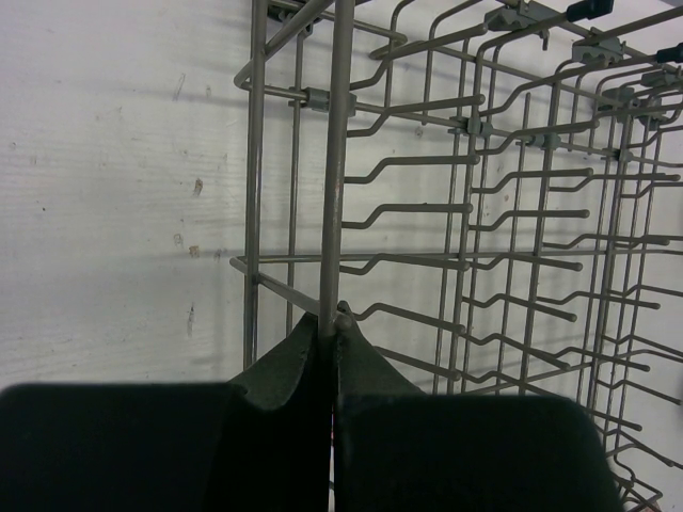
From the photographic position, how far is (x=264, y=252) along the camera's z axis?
24.7 centimetres

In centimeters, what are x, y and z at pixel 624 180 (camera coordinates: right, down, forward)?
(26.7, -7.6, 39.7)

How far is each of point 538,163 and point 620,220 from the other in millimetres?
132

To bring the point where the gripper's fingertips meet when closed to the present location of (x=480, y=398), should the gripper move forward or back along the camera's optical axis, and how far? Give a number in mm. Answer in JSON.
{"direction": "back", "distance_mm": 114}

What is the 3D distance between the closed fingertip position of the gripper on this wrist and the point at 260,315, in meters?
0.112

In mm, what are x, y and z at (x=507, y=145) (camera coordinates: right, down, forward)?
(123, -88, 319)

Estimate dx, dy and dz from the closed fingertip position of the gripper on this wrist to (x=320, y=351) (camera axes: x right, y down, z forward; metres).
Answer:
(0.001, -0.001, -0.044)

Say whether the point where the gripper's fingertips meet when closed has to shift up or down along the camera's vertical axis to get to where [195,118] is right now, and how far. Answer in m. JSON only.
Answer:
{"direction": "up", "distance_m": 0.101}

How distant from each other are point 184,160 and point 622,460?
0.529 metres

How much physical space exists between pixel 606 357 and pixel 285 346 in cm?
41.5

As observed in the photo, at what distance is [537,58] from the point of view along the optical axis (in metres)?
0.336

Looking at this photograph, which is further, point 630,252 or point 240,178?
point 630,252

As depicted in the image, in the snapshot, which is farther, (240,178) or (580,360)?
(580,360)

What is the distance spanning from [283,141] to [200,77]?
0.182 ft

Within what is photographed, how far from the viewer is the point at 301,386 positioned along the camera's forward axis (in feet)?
0.259

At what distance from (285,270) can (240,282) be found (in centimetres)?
2.7

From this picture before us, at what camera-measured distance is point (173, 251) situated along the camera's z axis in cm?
22.7

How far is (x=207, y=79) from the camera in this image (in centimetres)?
22.6

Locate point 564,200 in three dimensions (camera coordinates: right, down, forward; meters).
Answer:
(0.192, -0.053, 0.368)

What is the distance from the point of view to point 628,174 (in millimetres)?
405

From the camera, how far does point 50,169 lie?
199 millimetres

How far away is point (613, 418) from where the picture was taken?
0.425m

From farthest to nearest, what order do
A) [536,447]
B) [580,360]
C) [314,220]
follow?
[580,360], [314,220], [536,447]

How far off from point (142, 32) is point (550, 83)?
11.56 inches

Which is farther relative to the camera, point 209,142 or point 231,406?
point 209,142

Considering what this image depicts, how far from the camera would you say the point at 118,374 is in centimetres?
22.0

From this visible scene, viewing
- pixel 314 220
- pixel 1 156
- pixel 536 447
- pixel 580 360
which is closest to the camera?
pixel 536 447
